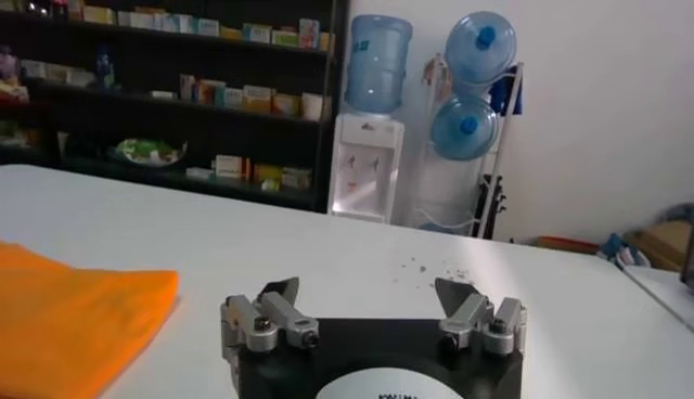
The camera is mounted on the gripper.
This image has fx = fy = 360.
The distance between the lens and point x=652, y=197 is 1.84 m.
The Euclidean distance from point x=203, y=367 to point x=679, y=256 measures 2.02 m.
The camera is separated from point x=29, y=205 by 0.58 m.
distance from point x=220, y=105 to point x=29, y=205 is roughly 1.29 m
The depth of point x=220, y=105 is 1.77 m.
